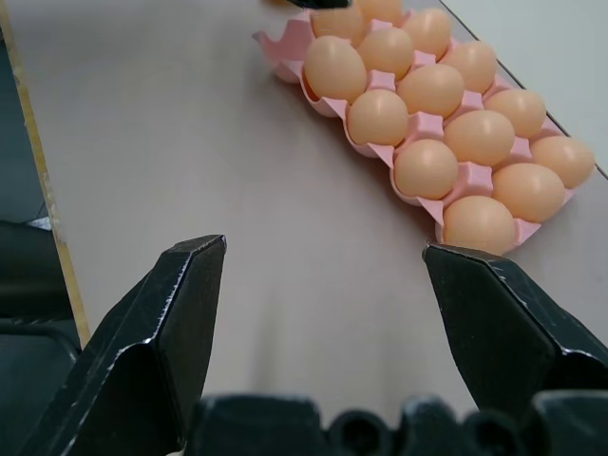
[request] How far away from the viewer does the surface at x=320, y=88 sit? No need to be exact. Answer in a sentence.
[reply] It's 24 cm away.
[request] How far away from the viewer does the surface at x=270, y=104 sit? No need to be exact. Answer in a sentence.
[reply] It's 28 cm away.
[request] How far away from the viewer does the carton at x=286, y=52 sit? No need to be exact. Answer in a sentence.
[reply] It's 28 cm away.
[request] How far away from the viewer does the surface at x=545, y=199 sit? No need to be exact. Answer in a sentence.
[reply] It's 22 cm away.
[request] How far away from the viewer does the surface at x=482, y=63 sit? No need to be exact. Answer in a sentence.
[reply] It's 26 cm away.
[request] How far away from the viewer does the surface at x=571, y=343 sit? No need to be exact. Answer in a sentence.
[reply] It's 6 cm away.
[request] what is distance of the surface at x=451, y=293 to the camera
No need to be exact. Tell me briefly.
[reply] About 9 cm from the camera.
